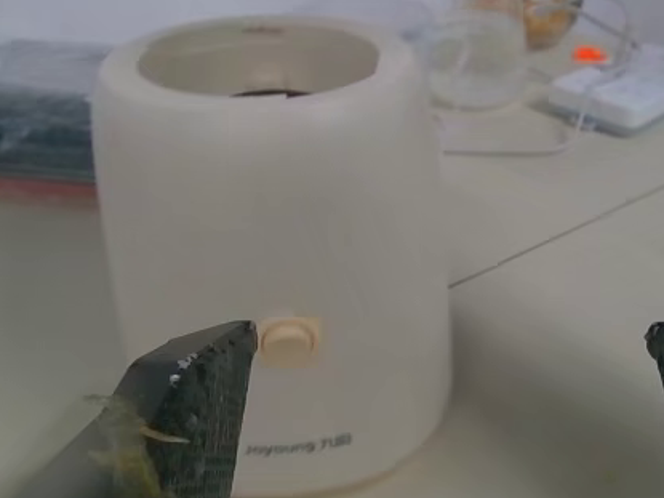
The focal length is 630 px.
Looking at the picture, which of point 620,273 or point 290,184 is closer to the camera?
point 290,184

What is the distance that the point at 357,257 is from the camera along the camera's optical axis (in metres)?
0.195

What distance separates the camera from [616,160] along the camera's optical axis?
49.1 centimetres

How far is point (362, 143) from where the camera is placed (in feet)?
0.601

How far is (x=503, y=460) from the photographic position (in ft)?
0.823

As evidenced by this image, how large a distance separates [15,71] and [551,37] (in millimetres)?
526

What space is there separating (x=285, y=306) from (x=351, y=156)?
0.167 feet

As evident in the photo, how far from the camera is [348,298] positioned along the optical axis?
200 millimetres

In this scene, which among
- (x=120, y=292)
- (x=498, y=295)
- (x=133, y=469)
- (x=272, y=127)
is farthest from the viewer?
(x=498, y=295)

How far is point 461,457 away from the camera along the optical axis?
0.254 meters

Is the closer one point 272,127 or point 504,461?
point 272,127

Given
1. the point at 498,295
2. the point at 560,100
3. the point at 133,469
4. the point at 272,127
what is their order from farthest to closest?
the point at 560,100
the point at 498,295
the point at 272,127
the point at 133,469

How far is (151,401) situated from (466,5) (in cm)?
56.3

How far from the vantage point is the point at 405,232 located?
0.204 m

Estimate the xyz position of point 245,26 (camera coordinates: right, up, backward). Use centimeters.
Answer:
(-3.2, 8.3, -24.5)

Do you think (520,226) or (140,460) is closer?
(140,460)

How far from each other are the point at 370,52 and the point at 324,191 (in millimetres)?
75

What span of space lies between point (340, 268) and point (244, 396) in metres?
0.102

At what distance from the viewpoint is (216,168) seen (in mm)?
182

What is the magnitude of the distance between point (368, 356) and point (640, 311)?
0.637 feet

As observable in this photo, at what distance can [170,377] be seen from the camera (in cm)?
7.0

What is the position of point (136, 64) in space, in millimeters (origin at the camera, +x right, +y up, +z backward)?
(-60, 57, -207)

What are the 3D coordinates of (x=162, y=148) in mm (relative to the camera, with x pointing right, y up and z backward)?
(-48, 28, -187)
